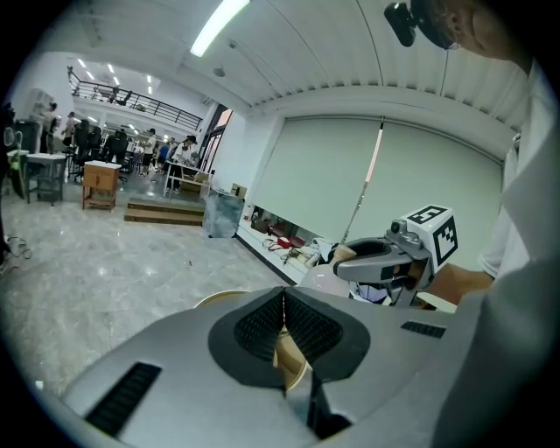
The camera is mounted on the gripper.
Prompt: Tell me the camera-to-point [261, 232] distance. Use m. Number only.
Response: 2.21

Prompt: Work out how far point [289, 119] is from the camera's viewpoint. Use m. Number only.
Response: 2.16

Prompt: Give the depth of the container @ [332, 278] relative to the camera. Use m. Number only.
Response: 0.16

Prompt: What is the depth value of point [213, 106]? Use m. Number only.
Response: 4.89

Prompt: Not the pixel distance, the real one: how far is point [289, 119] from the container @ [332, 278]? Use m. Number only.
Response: 2.87

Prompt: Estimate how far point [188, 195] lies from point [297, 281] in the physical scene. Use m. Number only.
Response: 3.36

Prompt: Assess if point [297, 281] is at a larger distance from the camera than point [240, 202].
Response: nope

